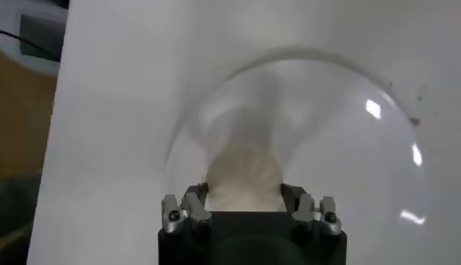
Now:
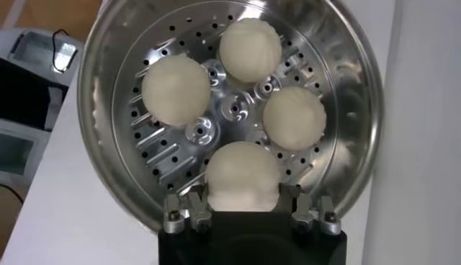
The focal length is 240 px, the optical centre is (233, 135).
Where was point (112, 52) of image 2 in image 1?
out of view
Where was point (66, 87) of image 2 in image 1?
out of view
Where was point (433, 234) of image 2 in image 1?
out of view
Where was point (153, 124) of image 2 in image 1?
out of view
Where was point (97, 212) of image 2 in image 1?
out of view
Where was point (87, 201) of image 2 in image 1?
out of view
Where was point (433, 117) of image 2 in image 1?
out of view
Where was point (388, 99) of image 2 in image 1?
out of view
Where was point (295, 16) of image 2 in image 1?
out of view
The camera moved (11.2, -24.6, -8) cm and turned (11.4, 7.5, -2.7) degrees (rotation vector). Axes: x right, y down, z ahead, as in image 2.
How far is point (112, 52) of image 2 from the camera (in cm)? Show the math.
Same point in image 1: out of view, so can't triangulate
Estimated depth ~ 24.0 cm
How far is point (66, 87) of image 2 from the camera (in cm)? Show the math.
Same point in image 1: out of view, so can't triangulate
Estimated depth ~ 86.3 cm
